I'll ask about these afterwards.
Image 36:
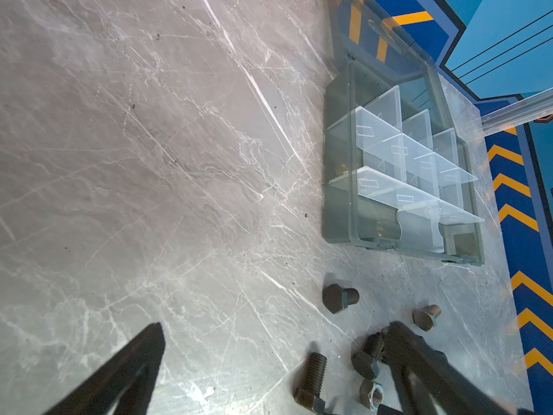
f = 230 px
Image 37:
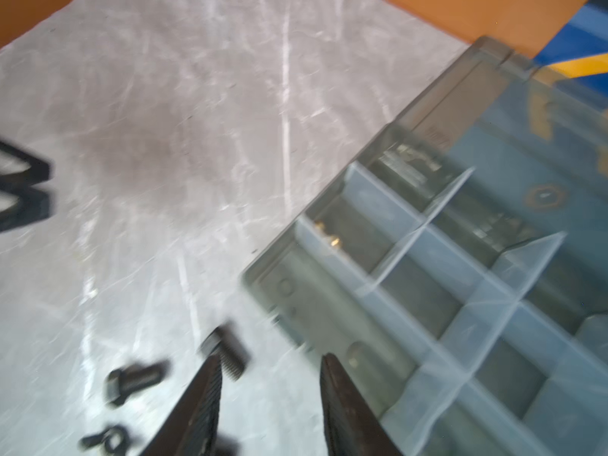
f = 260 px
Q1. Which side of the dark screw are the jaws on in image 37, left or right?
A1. Right

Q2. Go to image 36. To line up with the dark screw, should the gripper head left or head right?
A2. Right

